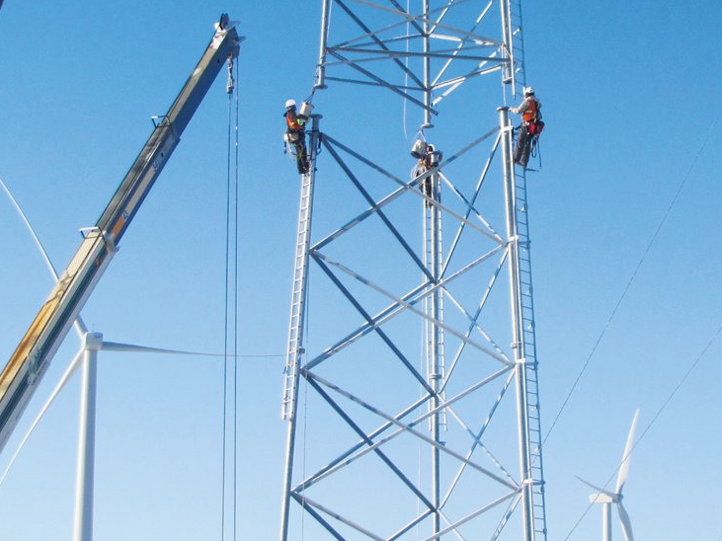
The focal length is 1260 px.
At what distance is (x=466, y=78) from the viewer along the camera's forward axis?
35.2 meters

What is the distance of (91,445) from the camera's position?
3570 cm

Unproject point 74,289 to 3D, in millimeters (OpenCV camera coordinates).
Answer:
(-7739, 511, 34506)

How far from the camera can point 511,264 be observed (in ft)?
106

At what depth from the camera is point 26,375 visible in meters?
33.1

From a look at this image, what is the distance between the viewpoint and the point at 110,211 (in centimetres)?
3523

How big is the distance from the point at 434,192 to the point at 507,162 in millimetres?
2245

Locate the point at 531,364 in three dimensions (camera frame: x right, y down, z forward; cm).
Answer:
(431, 238, 3171)

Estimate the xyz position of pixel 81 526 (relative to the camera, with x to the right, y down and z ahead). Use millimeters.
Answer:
(-7339, 6733, 33799)

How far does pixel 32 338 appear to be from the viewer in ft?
111

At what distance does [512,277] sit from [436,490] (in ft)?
19.0

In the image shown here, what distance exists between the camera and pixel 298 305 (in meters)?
30.9

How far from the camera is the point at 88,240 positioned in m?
35.0

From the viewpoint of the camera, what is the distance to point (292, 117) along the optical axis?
32.6 meters

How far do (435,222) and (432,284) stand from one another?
6.70ft
